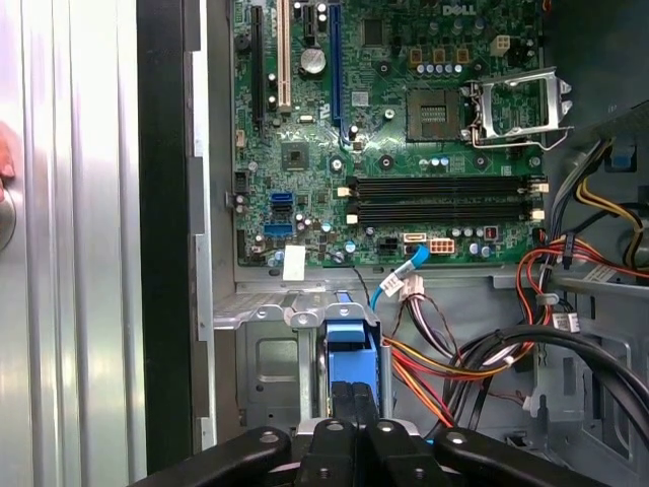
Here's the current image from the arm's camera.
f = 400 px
[request] Camera distance of the disk located at (350, 350)? Reply in plain English.
[reply] The disk located at (350, 350) appears at a camera distance of 17.9 cm.
[request] Camera distance of the point at (563, 242)? Reply in plain English.
[reply] The point at (563, 242) appears at a camera distance of 28.9 cm.
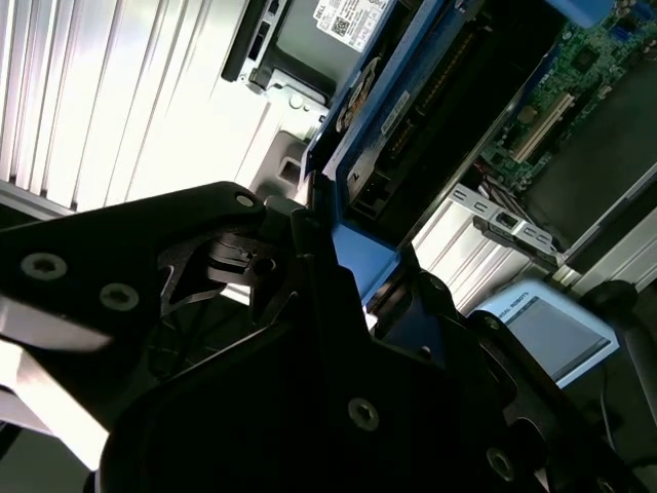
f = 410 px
[request] Camera distance of the disk located at (349, 23)? Reply in plain English.
[reply] The disk located at (349, 23) appears at a camera distance of 28.7 cm.
[request] Camera distance of the grey box located at (298, 46)? Reply in plain English.
[reply] The grey box located at (298, 46) appears at a camera distance of 29.5 cm.
